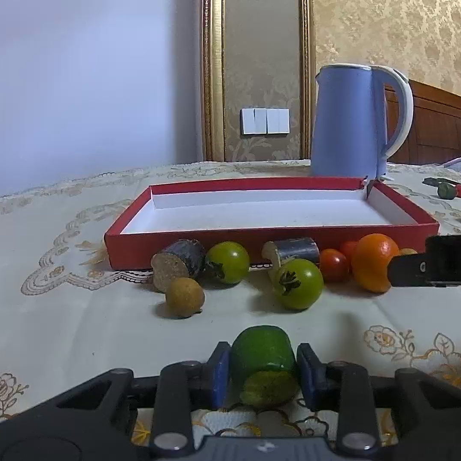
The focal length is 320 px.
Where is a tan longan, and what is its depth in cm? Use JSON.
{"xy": [185, 297], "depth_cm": 19.8}
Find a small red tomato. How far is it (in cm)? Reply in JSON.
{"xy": [333, 265], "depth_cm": 23.9}
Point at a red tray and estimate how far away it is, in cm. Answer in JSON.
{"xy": [137, 249], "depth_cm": 25.6}
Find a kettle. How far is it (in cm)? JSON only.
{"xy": [349, 123], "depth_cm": 50.2}
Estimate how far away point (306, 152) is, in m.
1.09
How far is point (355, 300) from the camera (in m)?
0.22
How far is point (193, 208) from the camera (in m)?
0.41
